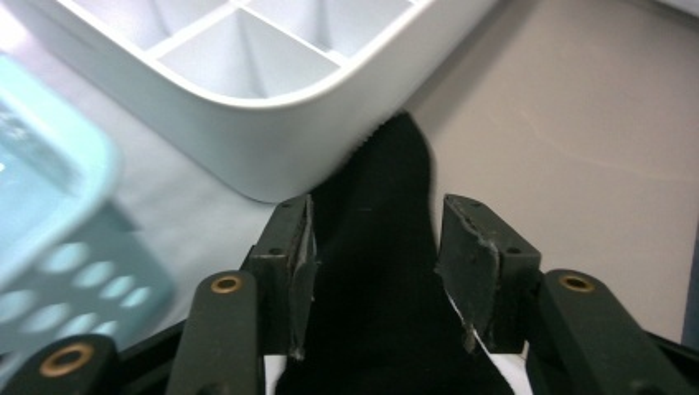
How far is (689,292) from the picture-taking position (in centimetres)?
17.4

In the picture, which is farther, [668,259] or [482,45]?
[482,45]

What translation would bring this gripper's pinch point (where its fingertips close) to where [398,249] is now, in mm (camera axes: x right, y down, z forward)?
(13, 17, 57)

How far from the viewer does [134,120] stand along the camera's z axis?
0.643ft

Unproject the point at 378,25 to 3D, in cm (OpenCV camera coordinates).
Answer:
(1.6, -9.6, 19.9)

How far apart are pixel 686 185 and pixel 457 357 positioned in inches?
7.03

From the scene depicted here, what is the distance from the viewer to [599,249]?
7.16 inches

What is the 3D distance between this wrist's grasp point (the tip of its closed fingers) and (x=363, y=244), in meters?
0.06

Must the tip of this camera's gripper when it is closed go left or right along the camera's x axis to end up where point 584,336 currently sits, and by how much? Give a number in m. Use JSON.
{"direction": "right", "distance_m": 0.026}

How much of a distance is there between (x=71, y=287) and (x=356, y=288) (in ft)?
0.34

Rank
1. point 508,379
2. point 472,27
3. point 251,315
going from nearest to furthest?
point 251,315 < point 508,379 < point 472,27

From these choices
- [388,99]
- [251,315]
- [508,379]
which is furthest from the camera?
[388,99]

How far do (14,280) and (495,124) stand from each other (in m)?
0.22

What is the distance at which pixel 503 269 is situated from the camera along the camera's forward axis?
7.1cm

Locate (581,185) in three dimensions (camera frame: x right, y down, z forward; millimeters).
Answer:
(131, -7, 201)

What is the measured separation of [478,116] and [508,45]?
0.08 metres

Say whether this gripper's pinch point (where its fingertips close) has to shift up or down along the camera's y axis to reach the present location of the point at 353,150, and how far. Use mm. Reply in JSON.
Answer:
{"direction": "up", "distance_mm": 32}

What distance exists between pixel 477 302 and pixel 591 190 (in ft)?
0.54

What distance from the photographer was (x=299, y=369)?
14.3 centimetres

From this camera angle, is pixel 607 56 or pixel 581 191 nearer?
pixel 581 191

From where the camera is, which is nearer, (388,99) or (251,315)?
(251,315)

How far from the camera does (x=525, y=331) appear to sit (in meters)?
0.07

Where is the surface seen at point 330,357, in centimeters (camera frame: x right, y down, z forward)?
(-0.8, 6.6, 14.6)

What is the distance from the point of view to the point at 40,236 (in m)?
0.08

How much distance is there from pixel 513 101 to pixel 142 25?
0.23m

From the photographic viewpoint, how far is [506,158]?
0.675 feet

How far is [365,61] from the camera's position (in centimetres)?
12.2
